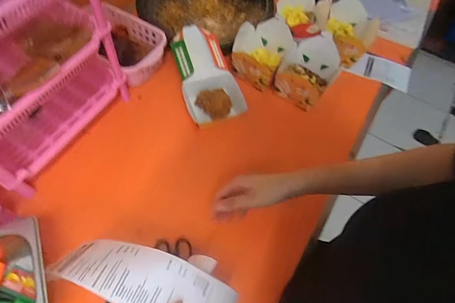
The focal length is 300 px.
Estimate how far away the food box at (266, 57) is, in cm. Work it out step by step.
Endpoints: (277, 15), (243, 79)
Physical span ≈ 16.7 cm
Apparent span = sqrt((277 - 243)^2 + (79 - 15)^2) = 72 px
Depth = focal length * physical span / apparent span = 300 * 16.7 / 72 = 69.6 cm
